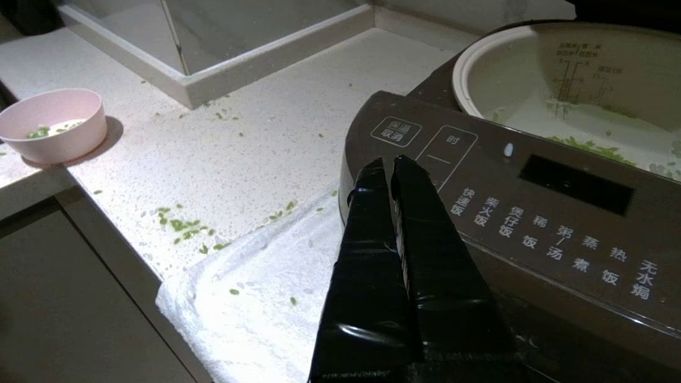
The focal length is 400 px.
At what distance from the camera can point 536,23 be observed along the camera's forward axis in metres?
0.35

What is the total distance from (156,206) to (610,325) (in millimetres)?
436

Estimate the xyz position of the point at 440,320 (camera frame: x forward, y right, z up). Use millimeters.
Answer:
(75, 19, -25)

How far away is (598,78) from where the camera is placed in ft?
1.19

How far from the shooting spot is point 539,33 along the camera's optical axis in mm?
338

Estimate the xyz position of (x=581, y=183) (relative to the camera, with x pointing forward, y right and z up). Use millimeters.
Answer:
(155, 98, 3)

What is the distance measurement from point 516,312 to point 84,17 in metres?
0.90

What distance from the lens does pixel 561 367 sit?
14.0 centimetres

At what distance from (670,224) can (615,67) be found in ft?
0.92

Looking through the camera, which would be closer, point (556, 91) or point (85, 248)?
point (556, 91)

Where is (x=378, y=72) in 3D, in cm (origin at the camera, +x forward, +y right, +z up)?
(65.1, 6.2, 19.8)

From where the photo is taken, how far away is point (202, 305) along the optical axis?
0.35 meters

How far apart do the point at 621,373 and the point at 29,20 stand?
1.04 metres

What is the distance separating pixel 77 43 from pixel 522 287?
0.92 m

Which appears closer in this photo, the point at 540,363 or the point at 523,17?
the point at 540,363

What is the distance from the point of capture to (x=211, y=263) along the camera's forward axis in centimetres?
37.8

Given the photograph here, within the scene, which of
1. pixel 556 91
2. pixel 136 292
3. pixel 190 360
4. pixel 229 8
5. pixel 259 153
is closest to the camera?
pixel 556 91

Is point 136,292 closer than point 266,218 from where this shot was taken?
No

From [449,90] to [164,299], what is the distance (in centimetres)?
30.1

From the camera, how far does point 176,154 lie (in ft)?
1.68

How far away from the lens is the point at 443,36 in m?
0.70

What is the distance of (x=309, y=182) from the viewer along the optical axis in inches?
18.14

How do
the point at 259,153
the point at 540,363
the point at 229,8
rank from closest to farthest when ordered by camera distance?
the point at 540,363
the point at 259,153
the point at 229,8
